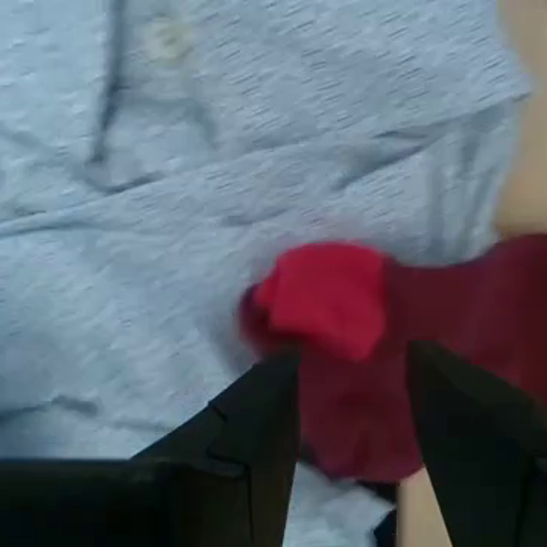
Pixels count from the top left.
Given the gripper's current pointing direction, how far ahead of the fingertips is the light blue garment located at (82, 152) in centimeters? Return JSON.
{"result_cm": 3.9}
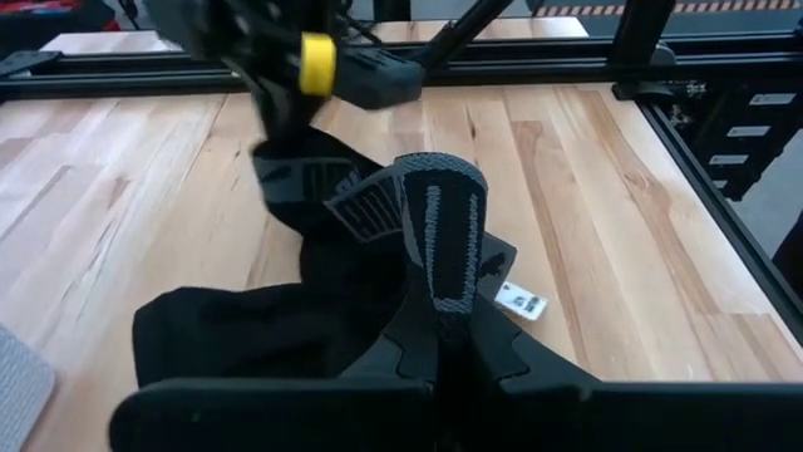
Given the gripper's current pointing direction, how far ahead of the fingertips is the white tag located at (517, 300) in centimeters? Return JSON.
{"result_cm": 14.9}
